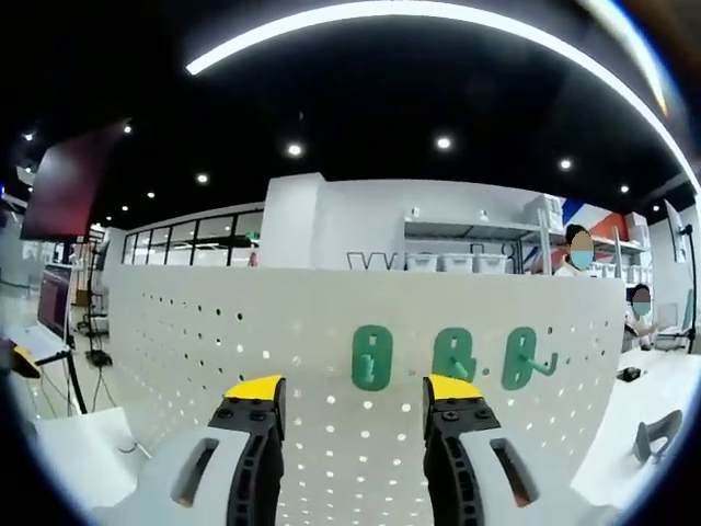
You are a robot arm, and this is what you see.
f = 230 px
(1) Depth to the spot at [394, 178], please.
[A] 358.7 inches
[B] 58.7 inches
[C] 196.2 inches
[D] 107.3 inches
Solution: D
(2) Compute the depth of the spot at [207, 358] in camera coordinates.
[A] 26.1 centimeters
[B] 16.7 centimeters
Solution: B
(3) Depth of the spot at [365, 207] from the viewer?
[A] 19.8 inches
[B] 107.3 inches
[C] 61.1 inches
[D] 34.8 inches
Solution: B
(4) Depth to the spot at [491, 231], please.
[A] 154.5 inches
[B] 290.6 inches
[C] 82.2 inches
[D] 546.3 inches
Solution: C
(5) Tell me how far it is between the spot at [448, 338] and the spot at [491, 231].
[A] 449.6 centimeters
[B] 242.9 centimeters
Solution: B
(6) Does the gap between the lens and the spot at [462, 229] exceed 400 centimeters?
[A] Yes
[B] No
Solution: B
